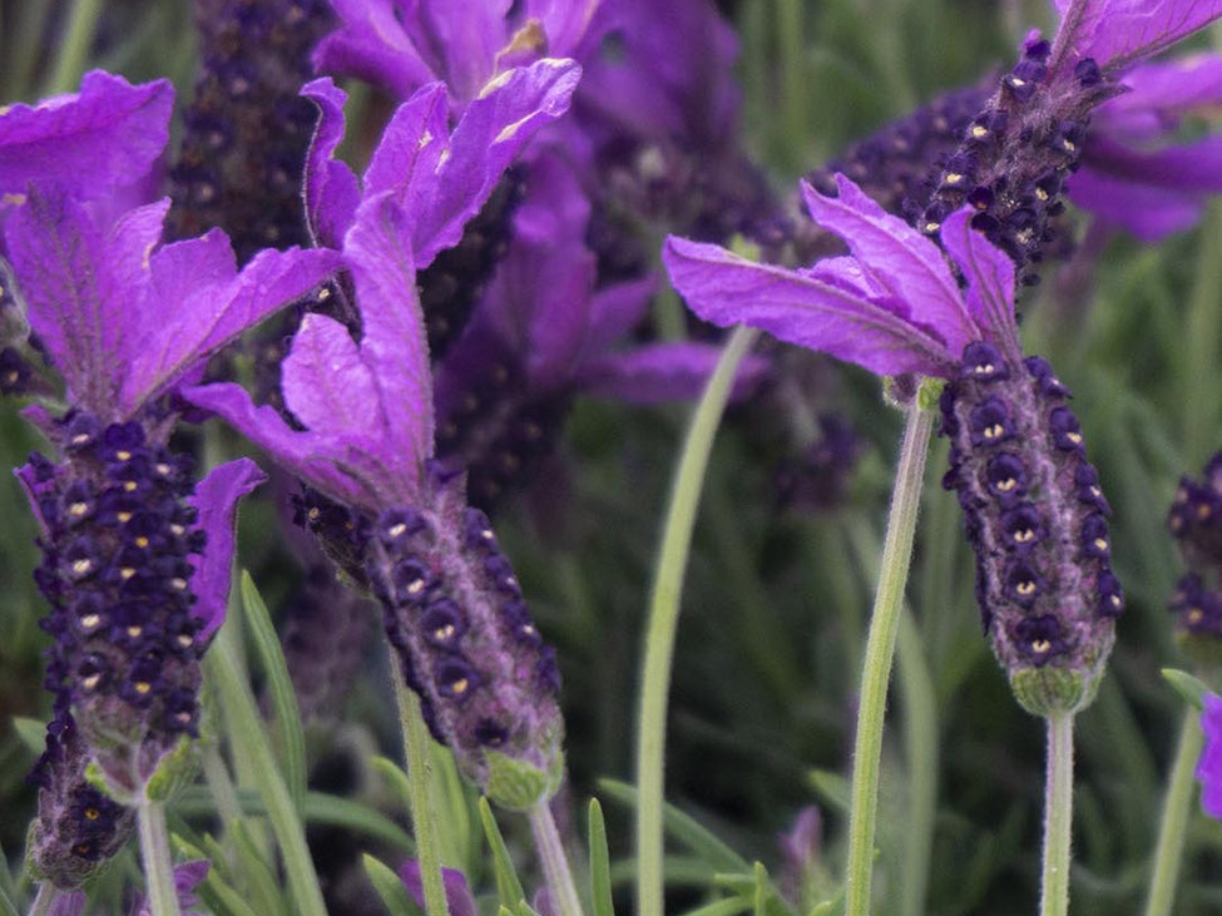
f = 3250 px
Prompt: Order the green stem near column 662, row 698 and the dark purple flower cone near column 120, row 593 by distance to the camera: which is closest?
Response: dark purple flower cone

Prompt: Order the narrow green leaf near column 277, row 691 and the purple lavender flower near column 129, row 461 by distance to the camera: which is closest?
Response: purple lavender flower

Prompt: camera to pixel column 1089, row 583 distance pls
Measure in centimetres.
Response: 20.6

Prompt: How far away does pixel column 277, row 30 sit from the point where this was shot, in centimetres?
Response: 28.2

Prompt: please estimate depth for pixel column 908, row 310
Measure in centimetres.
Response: 20.9

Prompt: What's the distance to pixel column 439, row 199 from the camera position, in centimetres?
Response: 21.6

